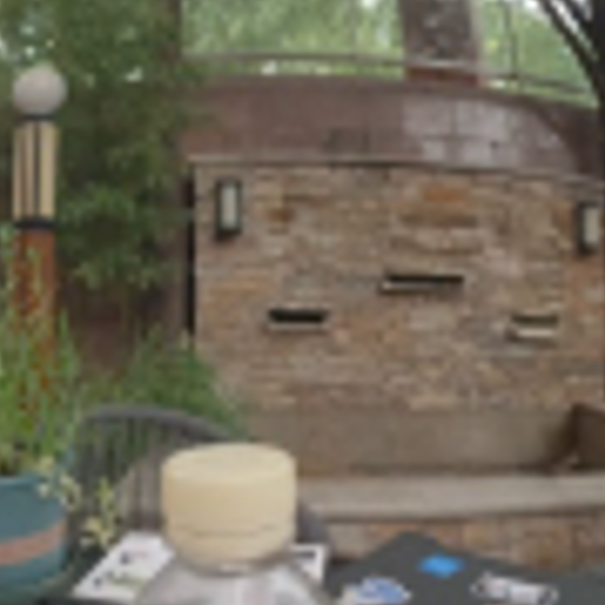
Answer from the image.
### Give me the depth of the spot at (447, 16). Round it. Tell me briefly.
From the lens, the spot at (447, 16) is about 342 cm away.

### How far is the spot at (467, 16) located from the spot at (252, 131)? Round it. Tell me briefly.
The 3D distance between the spot at (467, 16) and the spot at (252, 131) comes to 166 cm.

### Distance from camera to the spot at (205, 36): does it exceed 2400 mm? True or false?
true

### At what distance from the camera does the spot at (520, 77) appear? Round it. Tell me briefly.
The spot at (520, 77) sits 344 cm from the camera.

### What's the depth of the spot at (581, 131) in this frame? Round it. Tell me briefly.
The camera is separated from the spot at (581, 131) by 345 cm.

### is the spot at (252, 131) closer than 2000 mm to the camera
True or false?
false

